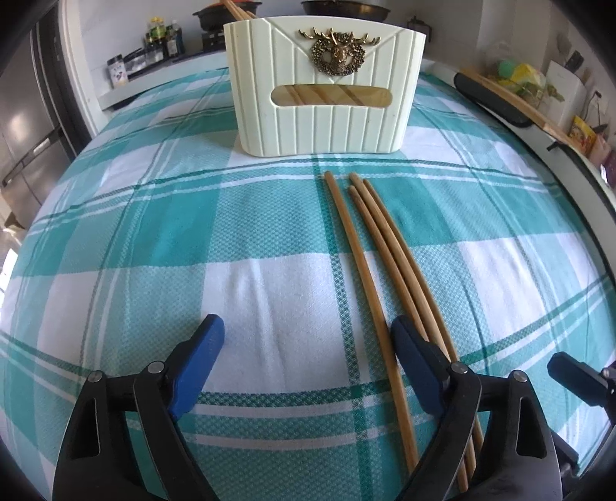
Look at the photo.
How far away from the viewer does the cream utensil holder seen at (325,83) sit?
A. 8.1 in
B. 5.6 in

B. 5.6 in

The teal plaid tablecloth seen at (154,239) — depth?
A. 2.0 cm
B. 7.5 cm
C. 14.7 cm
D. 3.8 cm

C. 14.7 cm

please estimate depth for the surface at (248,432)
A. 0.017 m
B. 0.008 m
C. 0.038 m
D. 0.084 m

D. 0.084 m

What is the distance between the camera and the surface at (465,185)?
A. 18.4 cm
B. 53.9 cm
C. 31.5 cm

A. 18.4 cm

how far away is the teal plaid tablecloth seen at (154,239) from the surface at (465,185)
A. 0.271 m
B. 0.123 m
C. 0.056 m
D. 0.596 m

A. 0.271 m

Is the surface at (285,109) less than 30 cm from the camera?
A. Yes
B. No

A. Yes

